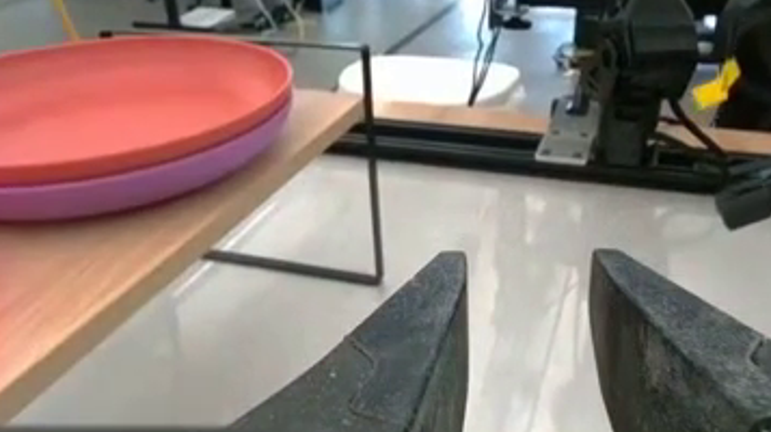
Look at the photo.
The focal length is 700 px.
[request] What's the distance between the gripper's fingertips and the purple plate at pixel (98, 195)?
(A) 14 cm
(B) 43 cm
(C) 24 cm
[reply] (C) 24 cm
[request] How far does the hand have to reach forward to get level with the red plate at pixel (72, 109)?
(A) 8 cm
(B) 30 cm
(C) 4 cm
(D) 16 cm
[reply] (B) 30 cm
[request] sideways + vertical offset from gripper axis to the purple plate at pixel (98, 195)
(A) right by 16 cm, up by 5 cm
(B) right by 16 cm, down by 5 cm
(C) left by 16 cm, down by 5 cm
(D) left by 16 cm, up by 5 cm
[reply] (C) left by 16 cm, down by 5 cm
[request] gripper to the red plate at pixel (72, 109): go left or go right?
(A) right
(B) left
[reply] (B) left
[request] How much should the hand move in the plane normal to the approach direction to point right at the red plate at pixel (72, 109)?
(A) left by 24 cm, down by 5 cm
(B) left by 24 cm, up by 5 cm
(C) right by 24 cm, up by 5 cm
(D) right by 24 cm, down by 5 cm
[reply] (A) left by 24 cm, down by 5 cm
